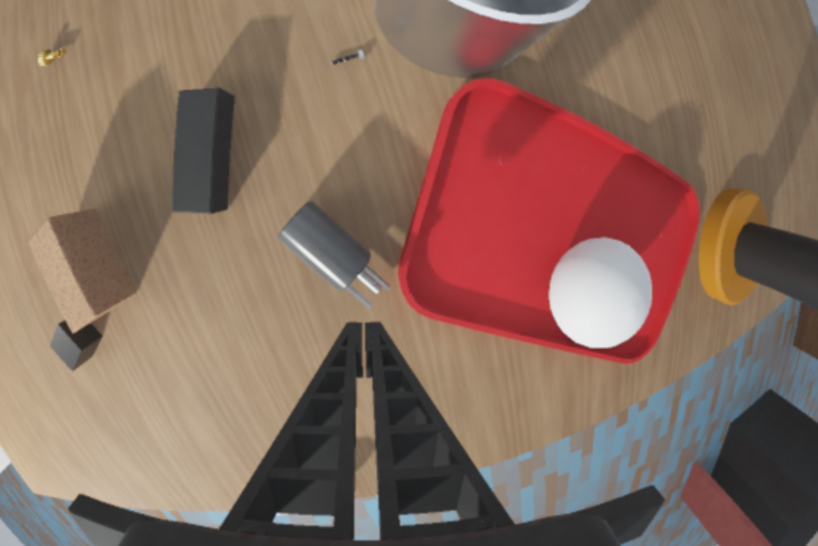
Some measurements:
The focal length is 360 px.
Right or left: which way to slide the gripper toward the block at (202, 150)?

Left

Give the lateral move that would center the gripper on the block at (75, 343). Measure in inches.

7 inches to the left

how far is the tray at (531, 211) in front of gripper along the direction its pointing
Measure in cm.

4 centimetres

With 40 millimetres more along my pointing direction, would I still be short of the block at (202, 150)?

No

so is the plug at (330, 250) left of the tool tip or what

Yes

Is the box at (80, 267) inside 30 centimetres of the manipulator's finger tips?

Yes

